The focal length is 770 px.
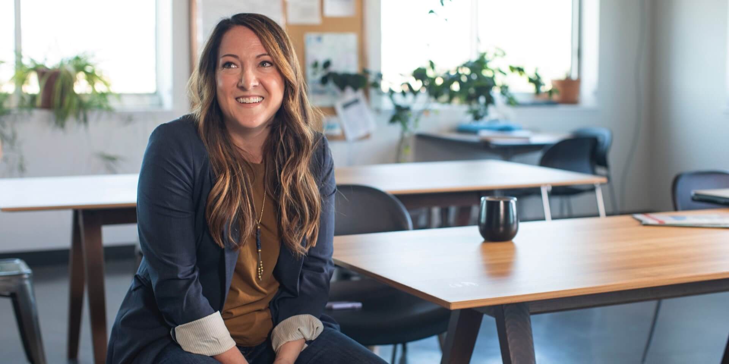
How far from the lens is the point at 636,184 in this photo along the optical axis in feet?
20.4

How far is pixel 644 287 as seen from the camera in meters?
1.54

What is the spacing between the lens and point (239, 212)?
61.1 inches

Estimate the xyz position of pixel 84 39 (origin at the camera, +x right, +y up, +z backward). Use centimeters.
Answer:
(-176, 90, -482)

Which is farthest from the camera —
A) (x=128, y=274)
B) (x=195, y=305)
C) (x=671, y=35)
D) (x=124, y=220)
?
(x=671, y=35)

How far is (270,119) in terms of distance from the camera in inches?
65.6

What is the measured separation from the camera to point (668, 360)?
9.48 feet

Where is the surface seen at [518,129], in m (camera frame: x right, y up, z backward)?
(1.09, 0.37, -5.44)

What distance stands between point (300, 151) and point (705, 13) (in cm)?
482

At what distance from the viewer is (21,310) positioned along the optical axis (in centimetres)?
253

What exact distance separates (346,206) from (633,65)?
4.48m

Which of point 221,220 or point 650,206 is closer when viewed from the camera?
point 221,220

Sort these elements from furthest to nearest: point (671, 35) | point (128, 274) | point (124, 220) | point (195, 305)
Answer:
point (671, 35) > point (128, 274) > point (124, 220) > point (195, 305)

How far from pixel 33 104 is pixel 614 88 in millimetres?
4244

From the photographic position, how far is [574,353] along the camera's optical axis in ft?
9.73

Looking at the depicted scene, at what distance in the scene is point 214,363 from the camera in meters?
1.46

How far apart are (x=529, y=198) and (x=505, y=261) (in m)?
4.21

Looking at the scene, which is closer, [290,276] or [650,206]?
[290,276]

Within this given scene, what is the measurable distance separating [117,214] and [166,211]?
1277 millimetres

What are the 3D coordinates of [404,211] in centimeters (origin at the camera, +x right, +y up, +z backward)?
(12, -9, -232)

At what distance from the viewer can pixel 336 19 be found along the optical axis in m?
5.21

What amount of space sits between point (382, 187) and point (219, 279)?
1516 millimetres

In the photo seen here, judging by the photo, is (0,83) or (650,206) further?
(650,206)
